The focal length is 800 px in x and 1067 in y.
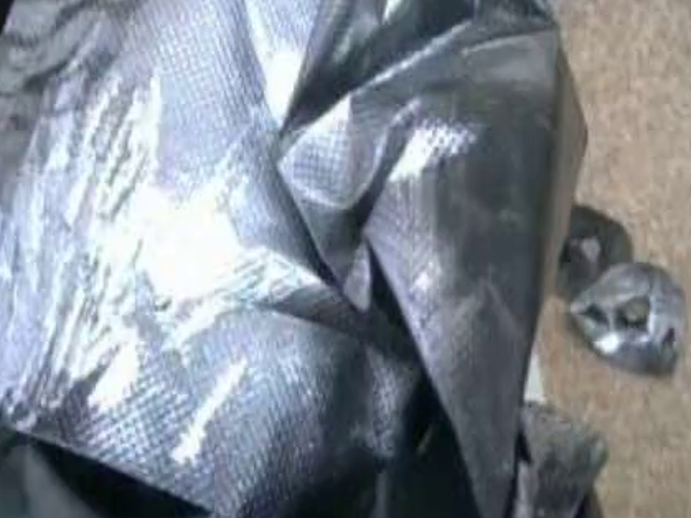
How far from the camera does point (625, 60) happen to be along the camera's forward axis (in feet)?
1.65

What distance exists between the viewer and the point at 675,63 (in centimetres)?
48.7

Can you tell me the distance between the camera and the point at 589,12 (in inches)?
20.99

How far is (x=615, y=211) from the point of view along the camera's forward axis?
45.4 centimetres
